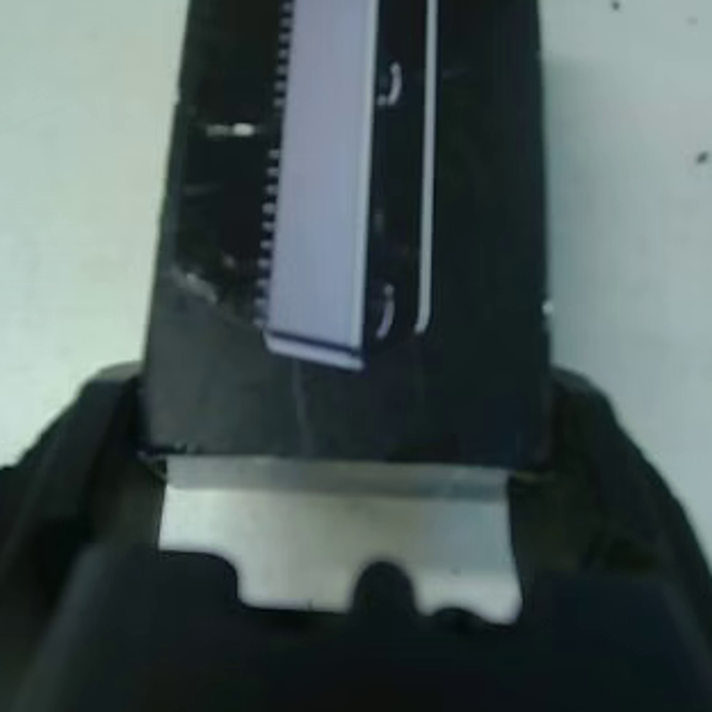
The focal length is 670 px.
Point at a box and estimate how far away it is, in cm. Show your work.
Position in the image: (274, 341)
Endpoints: (167, 179), (541, 179)
Apparent size = 541 − 167 = 374 px
Physical size ≈ 5.3 cm
Distance from the camera = focal length × physical size / apparent size = 670 × 5.3 / 374 = 9.5 cm
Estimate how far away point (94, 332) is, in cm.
14.8
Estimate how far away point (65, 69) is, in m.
0.161
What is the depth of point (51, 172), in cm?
15.6
